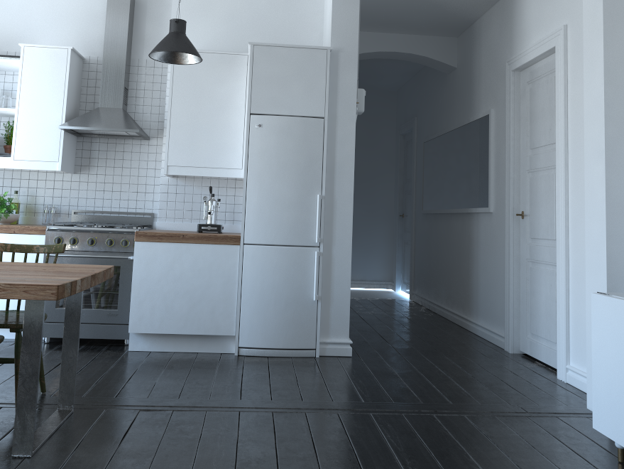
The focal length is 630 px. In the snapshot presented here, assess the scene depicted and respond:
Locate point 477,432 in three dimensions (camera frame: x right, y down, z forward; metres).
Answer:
(0.82, 0.97, 3.29)

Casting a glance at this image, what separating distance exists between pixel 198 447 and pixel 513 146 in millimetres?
3627

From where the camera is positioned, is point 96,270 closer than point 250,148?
Yes

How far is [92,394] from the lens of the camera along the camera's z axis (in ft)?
12.0

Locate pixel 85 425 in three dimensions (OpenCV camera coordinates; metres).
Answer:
(-1.09, 0.90, 3.14)

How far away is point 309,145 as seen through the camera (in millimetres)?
4767

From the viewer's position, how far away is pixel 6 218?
501 centimetres

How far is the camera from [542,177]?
16.0ft

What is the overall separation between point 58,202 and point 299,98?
7.70 feet

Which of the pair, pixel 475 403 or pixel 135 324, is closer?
pixel 475 403

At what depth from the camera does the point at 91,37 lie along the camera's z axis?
5.42 meters

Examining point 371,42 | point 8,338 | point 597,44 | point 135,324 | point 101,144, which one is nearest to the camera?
point 597,44

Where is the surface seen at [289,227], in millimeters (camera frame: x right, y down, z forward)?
(-167, -59, 4763)

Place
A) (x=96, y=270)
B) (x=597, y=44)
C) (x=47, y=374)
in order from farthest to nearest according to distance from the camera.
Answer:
(x=47, y=374)
(x=597, y=44)
(x=96, y=270)

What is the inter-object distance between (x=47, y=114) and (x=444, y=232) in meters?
4.38

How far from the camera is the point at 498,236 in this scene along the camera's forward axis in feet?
18.4

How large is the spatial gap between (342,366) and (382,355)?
20.6 inches

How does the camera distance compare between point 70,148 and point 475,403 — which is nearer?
point 475,403

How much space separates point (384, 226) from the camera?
981 cm

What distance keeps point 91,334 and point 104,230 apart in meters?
0.78

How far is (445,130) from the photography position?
23.3 ft

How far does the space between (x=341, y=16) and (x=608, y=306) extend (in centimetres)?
305

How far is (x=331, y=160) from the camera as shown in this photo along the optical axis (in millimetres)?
4869
